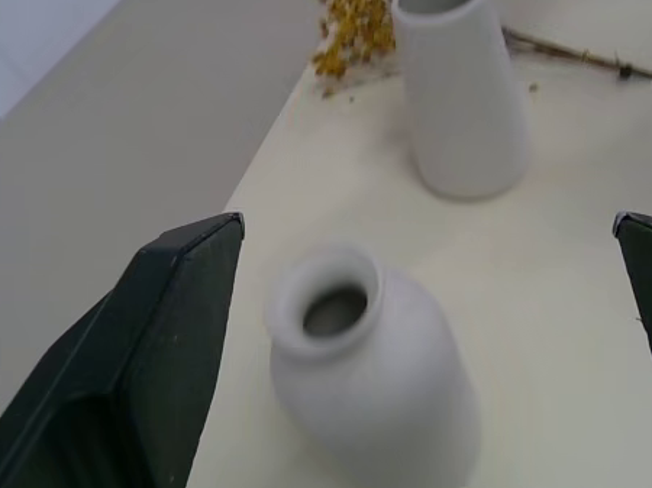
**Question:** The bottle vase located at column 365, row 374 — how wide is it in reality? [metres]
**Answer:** The real width of the bottle vase located at column 365, row 374 is roughly 0.068 metres.

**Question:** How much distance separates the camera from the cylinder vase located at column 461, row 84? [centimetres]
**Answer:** The z-distance from the camera to the cylinder vase located at column 461, row 84 is 32.7 centimetres.

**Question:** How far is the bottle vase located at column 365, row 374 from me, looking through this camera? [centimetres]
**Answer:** From where the picture was taken, the bottle vase located at column 365, row 374 is about 19.6 centimetres away.

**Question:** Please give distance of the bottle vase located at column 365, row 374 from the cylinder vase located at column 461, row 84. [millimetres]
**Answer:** The distance of the bottle vase located at column 365, row 374 from the cylinder vase located at column 461, row 84 is about 188 millimetres.

